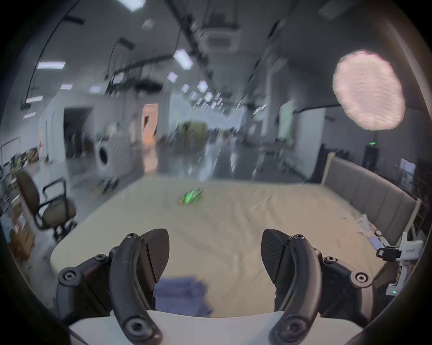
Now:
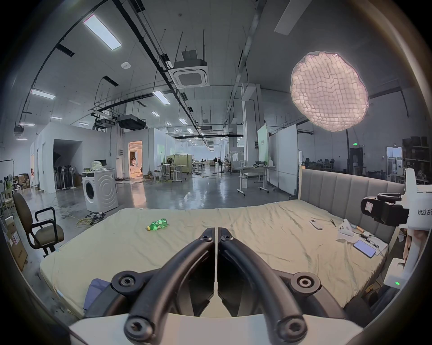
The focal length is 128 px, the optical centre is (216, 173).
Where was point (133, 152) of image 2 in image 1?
[146, 117]
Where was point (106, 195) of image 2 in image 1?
[121, 161]
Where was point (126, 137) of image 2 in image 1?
[141, 101]
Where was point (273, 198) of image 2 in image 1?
[286, 178]
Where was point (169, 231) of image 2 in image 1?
[205, 206]
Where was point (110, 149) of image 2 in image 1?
[123, 114]
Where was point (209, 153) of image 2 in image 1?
[224, 122]
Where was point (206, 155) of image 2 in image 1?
[221, 123]
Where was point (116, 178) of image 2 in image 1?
[131, 143]
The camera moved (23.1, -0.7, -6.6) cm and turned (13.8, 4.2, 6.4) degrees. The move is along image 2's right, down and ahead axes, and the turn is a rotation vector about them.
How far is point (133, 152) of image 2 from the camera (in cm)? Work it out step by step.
Same point in image 1: (146, 117)
Lens distortion: too large to triangulate
Estimated depth: about 660.5 cm
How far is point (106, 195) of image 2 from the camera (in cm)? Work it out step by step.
Same point in image 1: (121, 161)
Lens distortion: too large to triangulate
Estimated depth: about 194.5 cm
